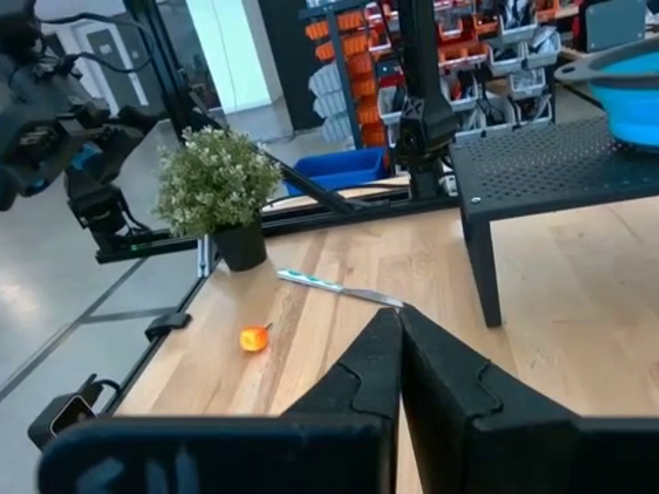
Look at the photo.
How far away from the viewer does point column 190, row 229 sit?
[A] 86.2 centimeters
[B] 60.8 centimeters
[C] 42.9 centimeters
B
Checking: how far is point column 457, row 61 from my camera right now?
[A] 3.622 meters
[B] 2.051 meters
B
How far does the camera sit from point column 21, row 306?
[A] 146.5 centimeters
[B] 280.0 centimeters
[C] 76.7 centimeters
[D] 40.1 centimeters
B
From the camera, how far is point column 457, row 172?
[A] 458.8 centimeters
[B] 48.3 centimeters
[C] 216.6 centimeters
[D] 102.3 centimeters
B
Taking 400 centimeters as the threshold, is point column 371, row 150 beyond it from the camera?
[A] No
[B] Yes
A
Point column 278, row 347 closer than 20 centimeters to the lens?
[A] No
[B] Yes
A
